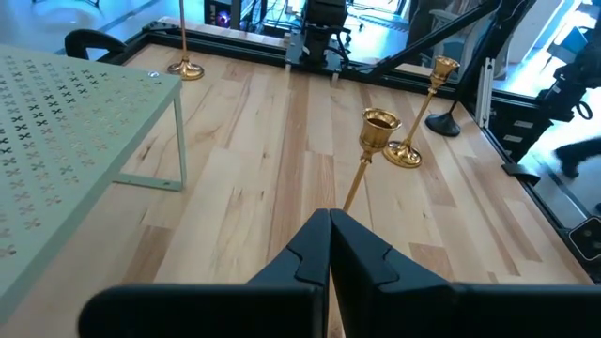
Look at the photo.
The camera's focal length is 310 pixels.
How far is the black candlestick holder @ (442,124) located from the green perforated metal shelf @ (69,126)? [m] I get 0.604 m.
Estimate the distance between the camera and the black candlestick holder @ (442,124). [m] I'd say 0.612 m.
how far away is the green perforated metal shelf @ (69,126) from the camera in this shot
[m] Maybe 0.217 m.
